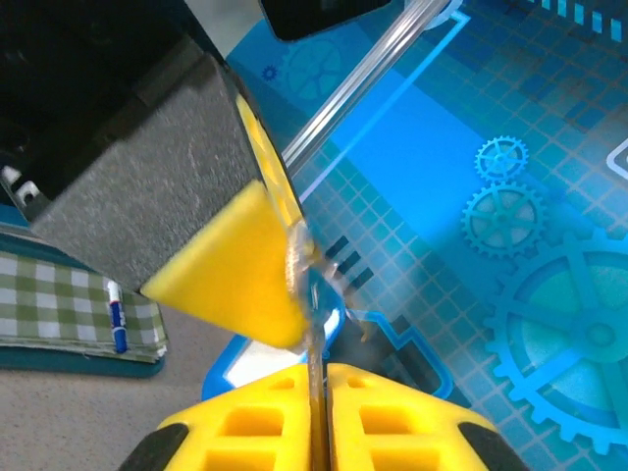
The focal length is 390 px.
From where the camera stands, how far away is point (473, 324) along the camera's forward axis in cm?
59.7

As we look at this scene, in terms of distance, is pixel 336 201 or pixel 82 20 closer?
pixel 82 20

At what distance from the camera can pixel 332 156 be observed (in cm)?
82.7

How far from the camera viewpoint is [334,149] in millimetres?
827

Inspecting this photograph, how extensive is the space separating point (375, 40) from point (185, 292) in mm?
815

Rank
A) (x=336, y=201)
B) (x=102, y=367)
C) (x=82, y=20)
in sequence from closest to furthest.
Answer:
(x=82, y=20)
(x=102, y=367)
(x=336, y=201)

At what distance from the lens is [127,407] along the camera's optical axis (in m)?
0.508

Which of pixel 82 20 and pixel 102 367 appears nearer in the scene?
pixel 82 20

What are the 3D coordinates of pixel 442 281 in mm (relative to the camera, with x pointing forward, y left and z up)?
(640, -211, -69)

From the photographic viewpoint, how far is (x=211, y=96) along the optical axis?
8.6 centimetres

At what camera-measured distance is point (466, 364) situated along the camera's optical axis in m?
0.589

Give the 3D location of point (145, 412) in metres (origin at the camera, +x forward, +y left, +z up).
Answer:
(0.523, 0.233, -0.238)

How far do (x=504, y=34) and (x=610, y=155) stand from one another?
284mm

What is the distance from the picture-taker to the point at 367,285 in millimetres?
715

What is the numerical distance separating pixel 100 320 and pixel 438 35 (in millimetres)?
783

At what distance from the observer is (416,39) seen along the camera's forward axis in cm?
76.9

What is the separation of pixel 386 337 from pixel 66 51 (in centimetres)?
65.0

